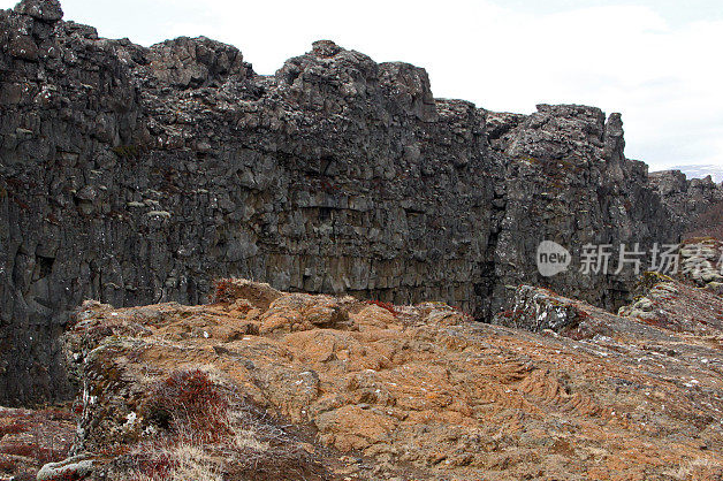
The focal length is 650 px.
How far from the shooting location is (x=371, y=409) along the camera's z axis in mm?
9826

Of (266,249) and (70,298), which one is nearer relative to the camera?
(70,298)

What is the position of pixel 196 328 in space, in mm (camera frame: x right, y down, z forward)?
(-3231, 1721, 12587)

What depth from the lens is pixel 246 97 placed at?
123ft

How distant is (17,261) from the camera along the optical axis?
26845 mm

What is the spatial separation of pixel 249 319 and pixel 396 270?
3212 centimetres

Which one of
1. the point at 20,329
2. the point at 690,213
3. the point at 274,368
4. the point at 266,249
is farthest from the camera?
the point at 690,213

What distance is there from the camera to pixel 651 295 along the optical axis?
26.0 meters

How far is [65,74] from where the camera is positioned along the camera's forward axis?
2893 cm

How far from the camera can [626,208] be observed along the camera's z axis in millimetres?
56185

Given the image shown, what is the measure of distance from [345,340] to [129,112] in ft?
78.6

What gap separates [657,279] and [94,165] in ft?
86.2

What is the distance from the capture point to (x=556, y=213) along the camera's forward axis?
51390mm

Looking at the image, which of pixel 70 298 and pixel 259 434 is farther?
pixel 70 298

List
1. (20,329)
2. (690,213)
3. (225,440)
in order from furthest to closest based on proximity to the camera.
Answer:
(690,213) → (20,329) → (225,440)

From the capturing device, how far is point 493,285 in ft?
171

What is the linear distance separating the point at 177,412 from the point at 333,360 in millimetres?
3449

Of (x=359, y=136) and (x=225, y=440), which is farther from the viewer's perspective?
(x=359, y=136)

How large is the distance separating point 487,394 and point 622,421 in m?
2.11

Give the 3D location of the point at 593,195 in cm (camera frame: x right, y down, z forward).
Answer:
(1836, -359, 5284)

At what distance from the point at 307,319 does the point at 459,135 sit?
37.7m

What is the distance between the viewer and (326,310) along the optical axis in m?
14.2

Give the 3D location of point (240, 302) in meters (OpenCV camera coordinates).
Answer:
(-2.83, 1.43, 15.03)
